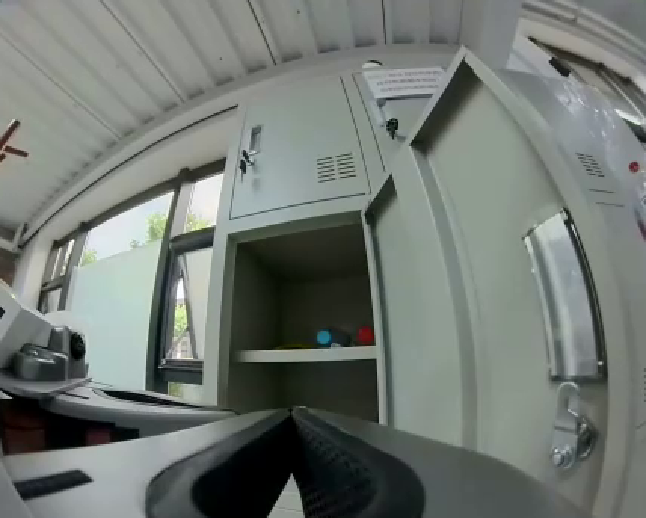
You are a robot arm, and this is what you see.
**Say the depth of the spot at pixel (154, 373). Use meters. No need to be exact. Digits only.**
0.99

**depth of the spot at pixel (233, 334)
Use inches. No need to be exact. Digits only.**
14

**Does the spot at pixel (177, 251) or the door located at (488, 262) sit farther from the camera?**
spot at pixel (177, 251)

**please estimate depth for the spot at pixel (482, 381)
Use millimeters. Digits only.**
144

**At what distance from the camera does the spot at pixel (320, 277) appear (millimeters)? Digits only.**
710

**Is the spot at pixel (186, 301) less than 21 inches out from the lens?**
nope

